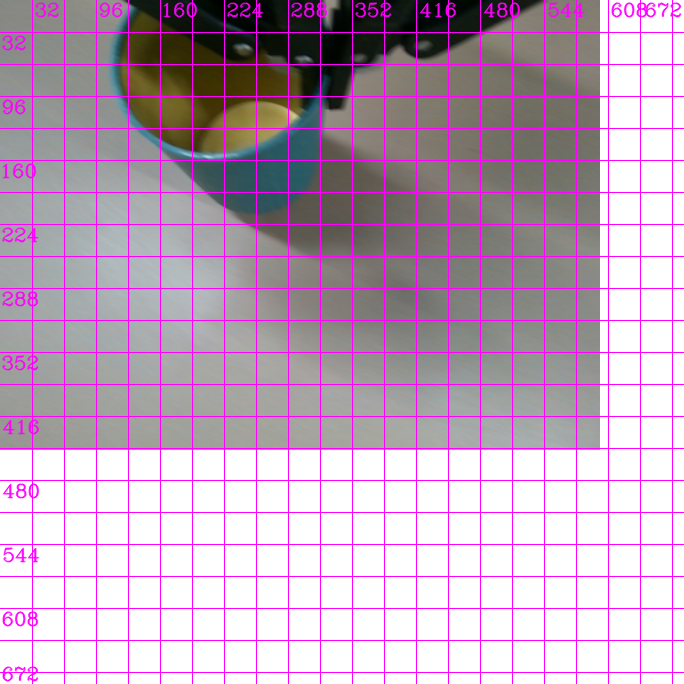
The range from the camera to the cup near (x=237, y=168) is 137 mm.
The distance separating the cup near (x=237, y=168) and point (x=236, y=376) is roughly 148 mm.
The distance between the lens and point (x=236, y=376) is 227 mm.
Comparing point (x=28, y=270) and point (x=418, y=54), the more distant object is point (x=28, y=270).
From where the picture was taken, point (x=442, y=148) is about 273 mm away.
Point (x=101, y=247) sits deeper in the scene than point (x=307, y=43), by 129 mm.
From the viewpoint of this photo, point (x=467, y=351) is 243 mm away.
